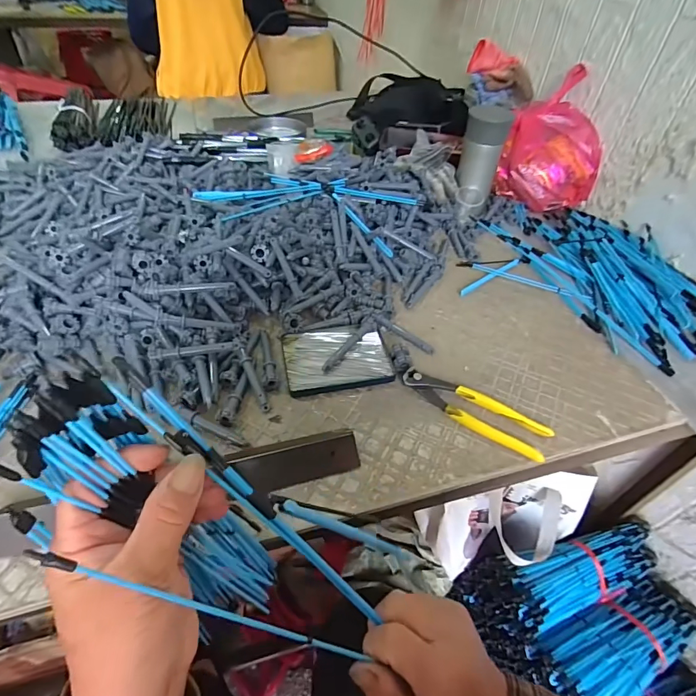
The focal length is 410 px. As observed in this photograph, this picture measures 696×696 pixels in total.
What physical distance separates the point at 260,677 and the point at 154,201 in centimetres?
96.7

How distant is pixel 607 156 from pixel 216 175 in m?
0.692

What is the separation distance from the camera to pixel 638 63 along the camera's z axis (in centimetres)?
64.4

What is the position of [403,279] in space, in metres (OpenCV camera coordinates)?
(0.084, -0.103, 0.623)

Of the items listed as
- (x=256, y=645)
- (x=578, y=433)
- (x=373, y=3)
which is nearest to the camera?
(x=578, y=433)

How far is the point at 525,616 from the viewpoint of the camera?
25.47 inches

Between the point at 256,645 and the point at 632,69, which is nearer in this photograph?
the point at 632,69

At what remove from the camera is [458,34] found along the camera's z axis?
3.495ft

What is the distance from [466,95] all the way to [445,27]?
1.028 feet

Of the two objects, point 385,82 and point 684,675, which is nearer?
point 684,675

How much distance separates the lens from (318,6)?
220.2cm

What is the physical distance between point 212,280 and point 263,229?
0.362 feet

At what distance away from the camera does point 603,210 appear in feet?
2.443

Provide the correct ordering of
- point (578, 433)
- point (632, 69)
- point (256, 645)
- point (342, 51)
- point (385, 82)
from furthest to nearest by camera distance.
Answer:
point (342, 51) > point (385, 82) > point (256, 645) > point (632, 69) > point (578, 433)

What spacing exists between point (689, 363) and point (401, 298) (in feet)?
1.227

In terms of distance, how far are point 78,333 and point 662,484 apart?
0.936m

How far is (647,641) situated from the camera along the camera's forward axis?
0.634 m

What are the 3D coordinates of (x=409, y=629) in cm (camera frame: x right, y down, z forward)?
(3.8, 17.4, 25.7)

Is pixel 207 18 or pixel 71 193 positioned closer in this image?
pixel 71 193

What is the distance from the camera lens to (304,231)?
0.585 metres

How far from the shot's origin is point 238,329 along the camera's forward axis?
51.1 cm

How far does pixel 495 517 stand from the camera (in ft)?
2.282

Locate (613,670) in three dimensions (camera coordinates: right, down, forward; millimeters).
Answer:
(387, 471, 605)
